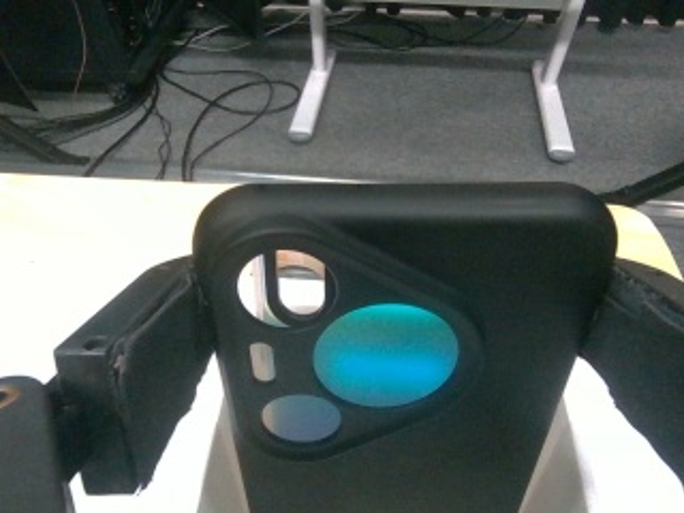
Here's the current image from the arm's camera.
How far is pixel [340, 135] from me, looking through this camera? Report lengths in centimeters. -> Around 140.9 centimeters.
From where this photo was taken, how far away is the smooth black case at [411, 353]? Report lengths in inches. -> 3.5 inches.
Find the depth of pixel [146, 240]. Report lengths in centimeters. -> About 31.8 centimeters from the camera.
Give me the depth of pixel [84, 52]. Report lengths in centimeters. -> The depth is 127.8 centimeters.
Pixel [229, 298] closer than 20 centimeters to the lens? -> Yes
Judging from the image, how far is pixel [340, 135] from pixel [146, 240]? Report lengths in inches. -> Approximately 45.5 inches.
